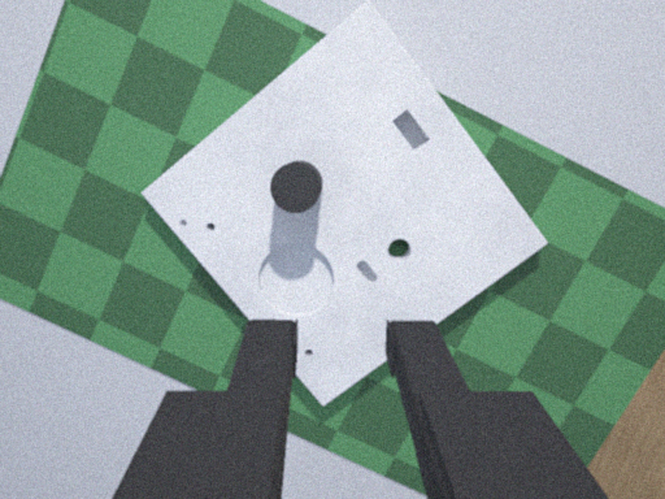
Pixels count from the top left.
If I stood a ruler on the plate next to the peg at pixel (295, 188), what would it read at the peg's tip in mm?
29 mm
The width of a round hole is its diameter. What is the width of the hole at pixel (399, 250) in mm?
15 mm
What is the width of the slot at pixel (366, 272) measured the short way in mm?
8 mm
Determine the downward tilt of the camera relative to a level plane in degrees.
78 degrees
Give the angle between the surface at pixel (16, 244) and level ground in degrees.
0 degrees
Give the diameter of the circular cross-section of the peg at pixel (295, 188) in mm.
29 mm
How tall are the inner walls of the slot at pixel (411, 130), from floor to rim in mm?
13 mm
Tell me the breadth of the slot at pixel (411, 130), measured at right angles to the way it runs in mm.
12 mm
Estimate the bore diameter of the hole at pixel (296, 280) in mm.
49 mm
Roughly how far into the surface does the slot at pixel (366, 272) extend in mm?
7 mm
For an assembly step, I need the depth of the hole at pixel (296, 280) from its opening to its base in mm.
5 mm
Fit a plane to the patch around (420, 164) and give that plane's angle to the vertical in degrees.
90 degrees
